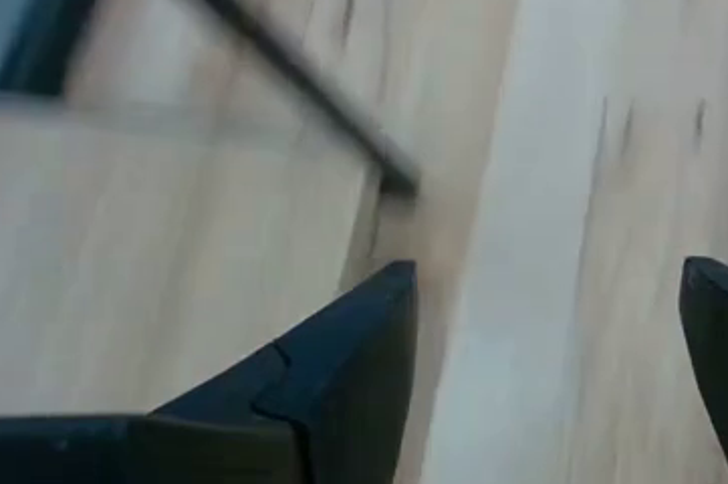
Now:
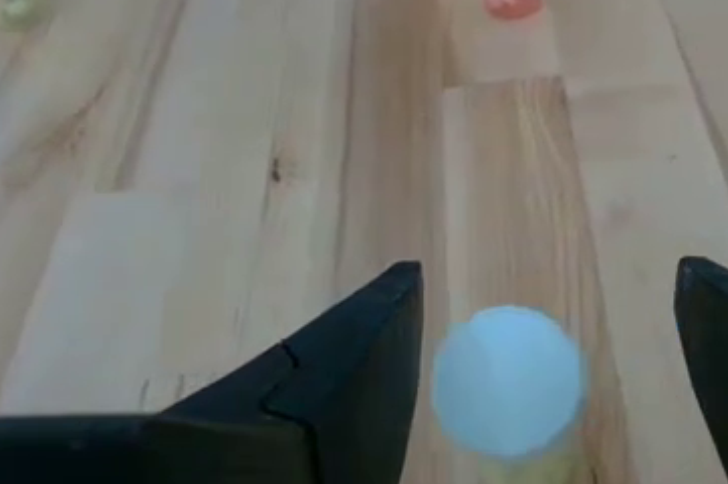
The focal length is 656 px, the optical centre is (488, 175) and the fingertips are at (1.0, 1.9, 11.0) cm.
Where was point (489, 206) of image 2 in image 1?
out of view
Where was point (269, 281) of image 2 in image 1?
[694, 63]
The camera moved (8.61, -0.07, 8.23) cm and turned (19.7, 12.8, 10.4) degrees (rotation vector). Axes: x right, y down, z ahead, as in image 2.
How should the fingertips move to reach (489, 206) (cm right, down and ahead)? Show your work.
Same point in image 1: out of view, so can't triangulate
Depth by eye ≈ 20.6 cm
Right of the camera = (x - centre x) × depth / focal length = (489 - 488) × 20.6 / 656 = 0.0 cm
Down from the camera = (y - centre y) × depth / focal length = (206 - 175) × 20.6 / 656 = 1.0 cm
Offset = (right, down, depth) - fingertips = (0.0, 1.0, 20.6) - (1.0, 1.9, 11.0) = (-1.0, -0.9, 9.6) cm
Between the fingers? no
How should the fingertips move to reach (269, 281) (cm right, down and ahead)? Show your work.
Same point in image 1: (694, 63)
Lens distortion: small
Corrected for the turn = (694, 63) rotated by (-19.7, -12.8, -10.4) degrees = (538, 270)
Parallax in x = 538 - 269 = 269 px
Pixels from centre = 538 - 488 = 50 px
Depth = (focal length × move right - pixels from centre × move ahead) / parallax = (656 × 8.61 - 50 × 8.23) / 269 = (5648.16 - 411.5) / 269 = 5236.66 / 269 = 19.5 cm
Right of the camera = (x - centre x) × depth / focal length = (269 - 488) × 19.5 / 656 = -6.5 cm
Down from the camera = (y - centre y) × depth / focal length = (281 - 175) × 19.5 / 656 = 3.2 cm
Offset = (right, down, depth) - fingertips = (-6.5, 3.2, 19.5) - (1.0, 1.9, 11.0) = (-7.5, 1.3, 8.5) cm
Between the fingers? no
